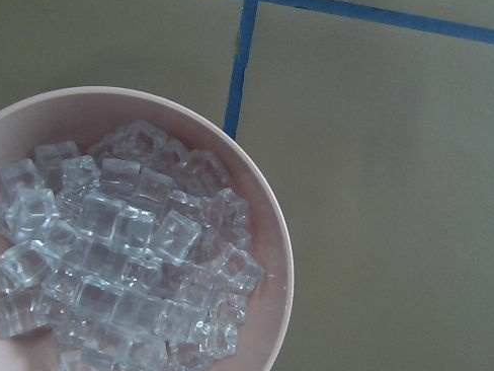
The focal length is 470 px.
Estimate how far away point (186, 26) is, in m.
0.334
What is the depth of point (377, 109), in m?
0.343
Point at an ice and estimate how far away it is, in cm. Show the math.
Pixel: (28, 262)
Edge pixels: (15, 245), (28, 286)
Size in the image = √((28 - 15)² + (286 - 245)²) = 43 px
Real size ≈ 2.6 cm
Depth = focal length · real size / size in the image = 470 · 2.6 / 43 = 28.4 cm
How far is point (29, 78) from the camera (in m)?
0.332
